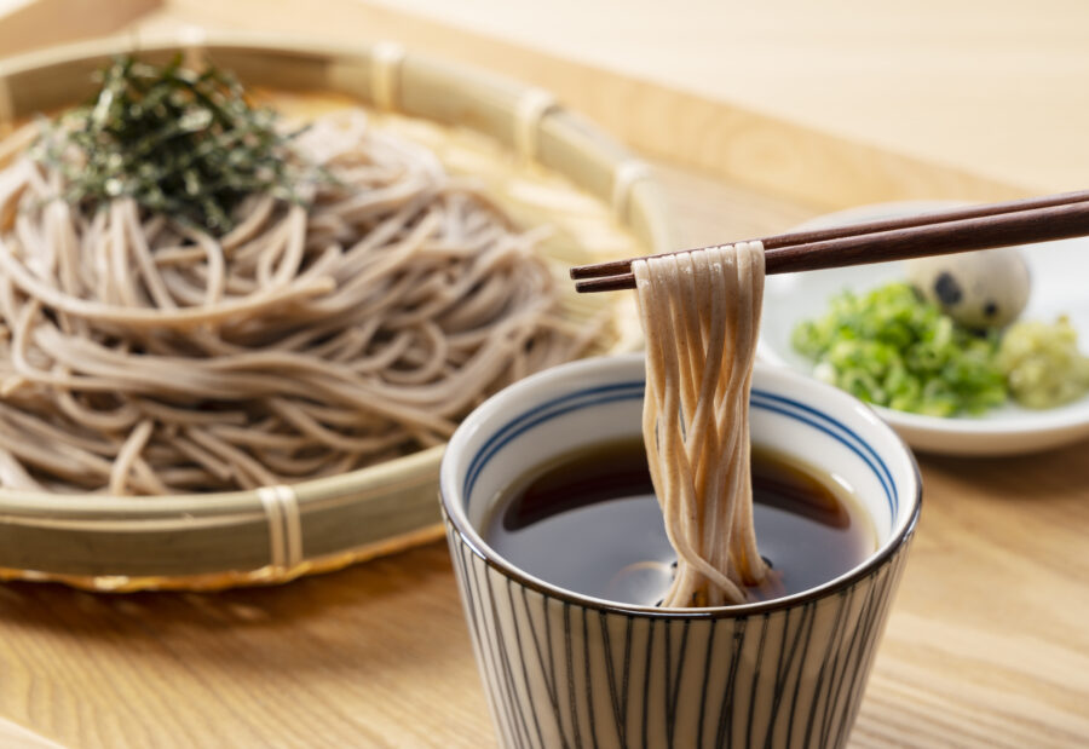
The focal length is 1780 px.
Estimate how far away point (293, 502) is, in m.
0.335
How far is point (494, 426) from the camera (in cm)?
28.1
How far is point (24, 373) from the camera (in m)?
0.391
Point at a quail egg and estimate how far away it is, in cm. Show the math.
Pixel: (974, 284)
Opposite edges: (908, 277), (1027, 292)
Apparent span = √((1027 − 908)² + (292 − 277)²) = 120 px
True span ≈ 2.8 cm
Depth = focal length × true span ÷ apparent span = 1780 × 2.8 ÷ 120 = 41.5 cm
